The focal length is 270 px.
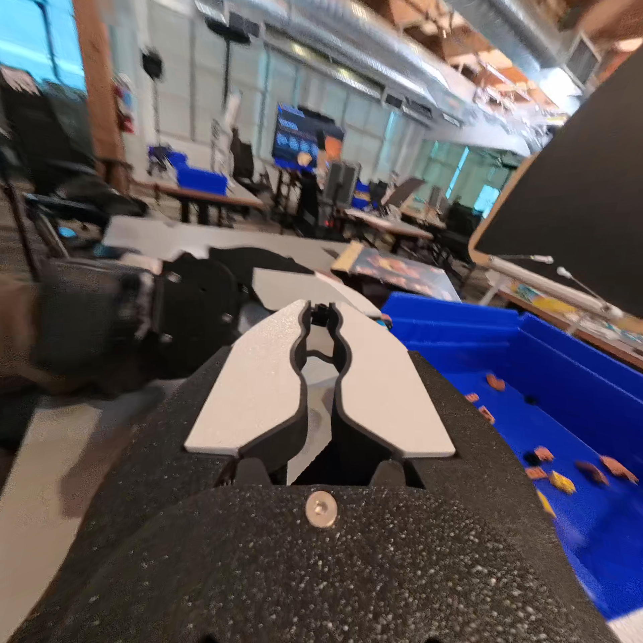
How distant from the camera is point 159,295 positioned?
0.175 meters

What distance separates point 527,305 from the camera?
1475 mm

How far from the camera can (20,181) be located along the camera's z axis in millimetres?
3258

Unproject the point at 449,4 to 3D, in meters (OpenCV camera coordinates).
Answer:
(1.199, -2.963, 2.525)

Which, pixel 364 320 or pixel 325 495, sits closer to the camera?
pixel 325 495

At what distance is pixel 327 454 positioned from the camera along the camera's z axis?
0.849 ft

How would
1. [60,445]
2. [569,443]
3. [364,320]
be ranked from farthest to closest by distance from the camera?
[569,443] → [60,445] → [364,320]

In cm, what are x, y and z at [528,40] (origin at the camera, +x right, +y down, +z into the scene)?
(214.2, -290.8, 279.0)

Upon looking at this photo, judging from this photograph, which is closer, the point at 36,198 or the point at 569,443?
the point at 569,443

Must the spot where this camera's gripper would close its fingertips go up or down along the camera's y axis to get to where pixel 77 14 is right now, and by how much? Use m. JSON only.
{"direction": "up", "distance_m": 2.104}

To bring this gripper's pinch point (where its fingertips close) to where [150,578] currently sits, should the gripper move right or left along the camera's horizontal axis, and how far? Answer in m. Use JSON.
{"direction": "left", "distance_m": 0.026}

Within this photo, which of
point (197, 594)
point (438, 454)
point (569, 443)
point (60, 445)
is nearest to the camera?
point (197, 594)

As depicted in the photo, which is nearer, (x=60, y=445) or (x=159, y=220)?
(x=60, y=445)

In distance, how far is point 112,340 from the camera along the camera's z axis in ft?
0.346

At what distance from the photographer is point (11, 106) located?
4.793 ft

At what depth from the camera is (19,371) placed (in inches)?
8.89

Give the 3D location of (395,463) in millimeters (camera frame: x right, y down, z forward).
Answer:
(17, 32, 61)

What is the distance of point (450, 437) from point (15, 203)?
2237 mm

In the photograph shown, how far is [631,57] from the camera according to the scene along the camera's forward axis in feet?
1.546

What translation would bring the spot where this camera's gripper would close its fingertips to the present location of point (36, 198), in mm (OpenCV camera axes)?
(-515, -214, 343)

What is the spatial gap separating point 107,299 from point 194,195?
1.864 meters

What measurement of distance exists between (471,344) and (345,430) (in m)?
0.343

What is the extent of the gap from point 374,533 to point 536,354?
1.452 feet

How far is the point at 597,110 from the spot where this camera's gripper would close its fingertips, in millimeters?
685

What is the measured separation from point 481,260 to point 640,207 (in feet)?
0.717

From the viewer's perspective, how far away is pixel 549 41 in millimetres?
2833

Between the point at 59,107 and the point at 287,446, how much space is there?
18.107 feet
